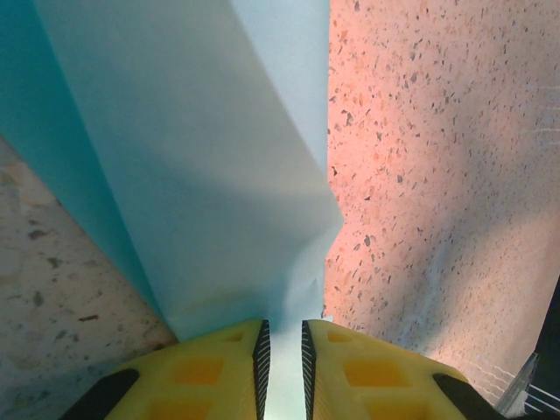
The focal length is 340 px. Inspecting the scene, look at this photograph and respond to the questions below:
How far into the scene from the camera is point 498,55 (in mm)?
158

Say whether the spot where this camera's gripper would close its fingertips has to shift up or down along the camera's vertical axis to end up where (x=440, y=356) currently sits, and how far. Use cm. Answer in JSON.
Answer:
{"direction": "down", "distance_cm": 5.9}

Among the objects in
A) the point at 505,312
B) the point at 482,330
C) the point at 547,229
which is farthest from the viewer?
the point at 547,229

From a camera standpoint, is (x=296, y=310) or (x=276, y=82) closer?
(x=276, y=82)

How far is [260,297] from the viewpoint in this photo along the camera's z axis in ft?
0.297

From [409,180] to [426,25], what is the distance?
5.3 cm

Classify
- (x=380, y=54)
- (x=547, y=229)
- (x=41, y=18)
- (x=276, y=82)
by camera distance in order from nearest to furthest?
1. (x=41, y=18)
2. (x=276, y=82)
3. (x=380, y=54)
4. (x=547, y=229)

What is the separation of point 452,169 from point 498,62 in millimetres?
57

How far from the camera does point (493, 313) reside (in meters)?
0.289

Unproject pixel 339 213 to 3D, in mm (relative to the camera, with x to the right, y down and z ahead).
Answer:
(18, 1, 105)

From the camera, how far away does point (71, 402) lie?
64 millimetres

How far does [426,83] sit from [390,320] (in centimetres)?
9.9

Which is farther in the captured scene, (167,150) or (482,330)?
(482,330)

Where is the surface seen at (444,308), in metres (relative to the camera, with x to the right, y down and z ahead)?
(0.095, 0.057, 0.196)

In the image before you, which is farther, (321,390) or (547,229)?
(547,229)

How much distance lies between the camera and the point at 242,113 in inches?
2.87

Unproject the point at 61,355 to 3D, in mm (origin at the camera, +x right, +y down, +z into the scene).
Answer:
(-39, 26, 61)

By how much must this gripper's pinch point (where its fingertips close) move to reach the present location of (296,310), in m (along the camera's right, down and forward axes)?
(0.004, -0.004, 0.009)

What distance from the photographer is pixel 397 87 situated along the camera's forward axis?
0.110 metres

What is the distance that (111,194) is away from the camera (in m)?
0.060

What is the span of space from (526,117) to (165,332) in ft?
0.793

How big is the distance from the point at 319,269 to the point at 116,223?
2.46 inches

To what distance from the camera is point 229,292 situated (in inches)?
3.27

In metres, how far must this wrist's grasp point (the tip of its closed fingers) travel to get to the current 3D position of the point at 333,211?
0.038

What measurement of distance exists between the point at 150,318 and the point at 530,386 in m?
0.709

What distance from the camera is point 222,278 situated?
0.080m

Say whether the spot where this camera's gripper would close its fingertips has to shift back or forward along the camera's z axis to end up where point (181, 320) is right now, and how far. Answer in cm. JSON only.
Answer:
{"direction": "back", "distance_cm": 1.8}
